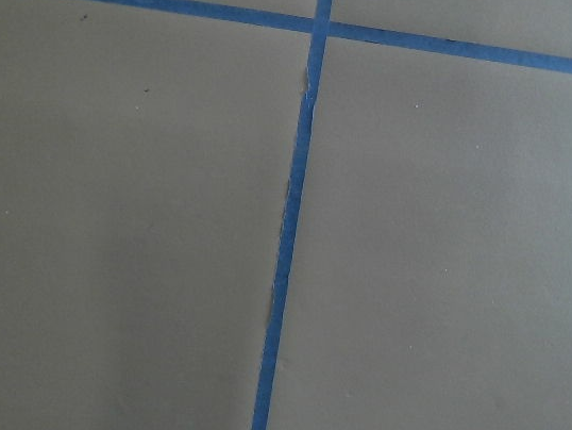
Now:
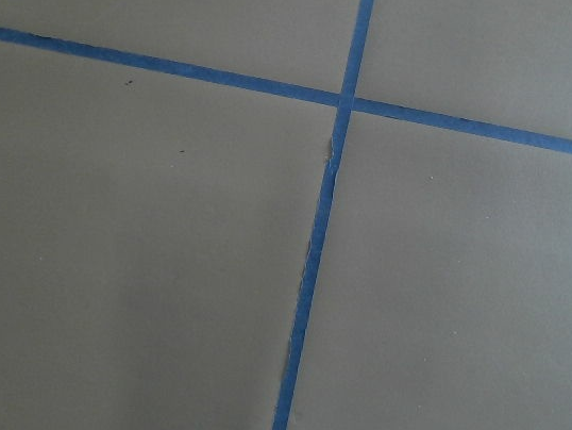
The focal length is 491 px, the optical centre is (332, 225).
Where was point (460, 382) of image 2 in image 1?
[453, 320]
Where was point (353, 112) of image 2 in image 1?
[329, 38]
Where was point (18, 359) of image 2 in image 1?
out of view
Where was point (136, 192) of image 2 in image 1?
[101, 136]
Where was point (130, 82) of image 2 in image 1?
[85, 17]
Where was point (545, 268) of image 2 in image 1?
[541, 198]
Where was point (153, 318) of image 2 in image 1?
[129, 269]
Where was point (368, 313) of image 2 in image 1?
[354, 254]
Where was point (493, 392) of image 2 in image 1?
[488, 329]
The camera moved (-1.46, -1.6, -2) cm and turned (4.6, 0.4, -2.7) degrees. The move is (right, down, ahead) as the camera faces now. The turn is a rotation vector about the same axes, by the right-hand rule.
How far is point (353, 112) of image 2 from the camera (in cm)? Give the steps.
Match in image 1: (329, 38)
Lens distortion: small
Corrected for the turn = (329, 38) rotated by (-4.6, -0.4, 2.7) degrees = (333, 82)
Shift in y = 82 - 112 = -30 px
Pixels from centre = 82 - 225 = -143 px
Depth = (focal length * move down - pixels from centre * move ahead) / shift = (491 * (-1.6) - (-143) * (-2)) / (-30) = (-785.6 - 286) / (-30) = -1071.6 / (-30) = 35.7 cm
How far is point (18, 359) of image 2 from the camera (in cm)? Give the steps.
Match in image 1: out of view, so can't triangulate
Depth ~ 34.3 cm
